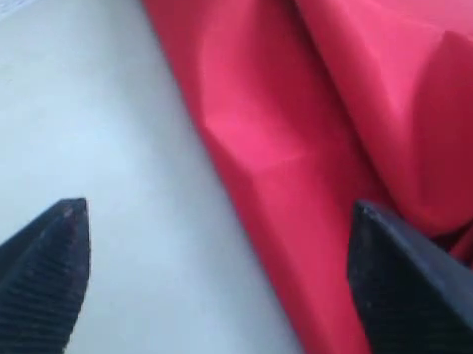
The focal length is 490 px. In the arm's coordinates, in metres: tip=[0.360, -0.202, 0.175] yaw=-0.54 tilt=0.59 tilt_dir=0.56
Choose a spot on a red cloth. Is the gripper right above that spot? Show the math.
Red cloth: pixel (348, 42)
Going straight down, the gripper lands at: (131, 203)
Gap right in the picture ≈ 0.137 m
Gap up in the picture ≈ 0.104 m
Picture right, in the arm's axes = (cos(yaw), sin(yaw)) = (cos(-0.54), sin(-0.54)) = (0.858, -0.514)
Picture up, in the arm's axes = (-sin(yaw), cos(yaw)) = (0.514, 0.858)
Move = gap right * picture right + gap up * picture up = 0.137 * (0.858, -0.514) + 0.104 * (0.514, 0.858) = (0.171, 0.019) m
New position = tip + move = (0.360, -0.202) + (0.171, 0.019) = (0.531, -0.183) m
Length of the move = sqrt(0.171^2 + 0.019^2) = 0.172 m
Lined up (within 0.02 m)? 0.172 >= 0.02, so no
